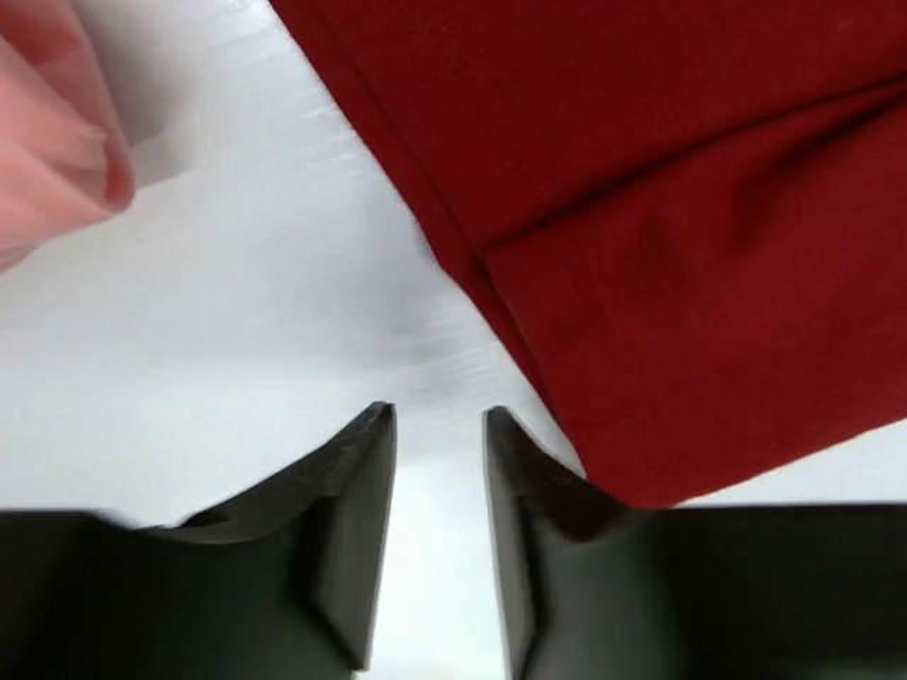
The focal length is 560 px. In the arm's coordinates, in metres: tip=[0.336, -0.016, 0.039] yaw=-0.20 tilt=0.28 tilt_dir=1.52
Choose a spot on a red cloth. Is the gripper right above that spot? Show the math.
Red cloth: pixel (659, 184)
Where the gripper would land: (441, 352)
Gap right in the image ~ 0.054 m
Gap up in the image ~ 0.054 m
Image right, in the arm's axes = (cos(yaw), sin(yaw)) = (cos(-0.20), sin(-0.20)) = (0.980, -0.199)
Image up, in the arm's axes = (-sin(yaw), cos(yaw)) = (0.199, 0.980)
Move = gap right * image right + gap up * image up = 0.054 * (0.980, -0.199) + 0.054 * (0.199, 0.980) = (0.064, 0.042) m
Target = tip + move = (0.336, -0.016) + (0.064, 0.042) = (0.400, 0.026) m
Distance to move = sqrt(0.064**2 + 0.042**2) = 0.077 m
Lined up (within 0.02 m)? 0.077 >= 0.02, so no
